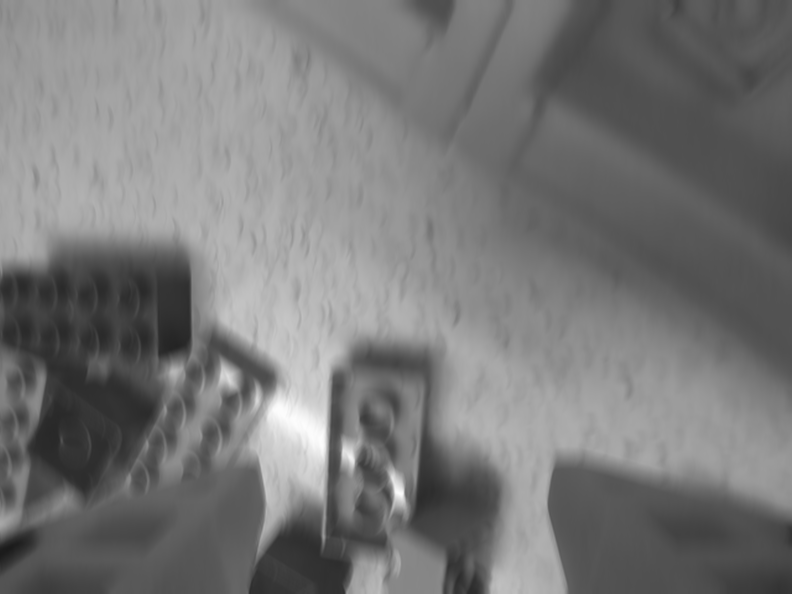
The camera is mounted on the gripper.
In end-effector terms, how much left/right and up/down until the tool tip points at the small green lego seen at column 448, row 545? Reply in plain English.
Correction is 1.3 centimeters right and 5.5 centimeters down.
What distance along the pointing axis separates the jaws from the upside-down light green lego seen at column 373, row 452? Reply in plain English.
Close to 5.6 centimeters.
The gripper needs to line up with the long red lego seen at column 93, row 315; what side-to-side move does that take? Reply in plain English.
From here, 10.8 centimeters left.
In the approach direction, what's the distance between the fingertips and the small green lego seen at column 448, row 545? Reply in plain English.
About 2.8 centimeters, forward only.
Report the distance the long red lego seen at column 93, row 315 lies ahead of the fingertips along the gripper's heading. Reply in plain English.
Estimated 8.0 centimeters.
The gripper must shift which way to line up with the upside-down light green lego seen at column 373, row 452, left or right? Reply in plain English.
left
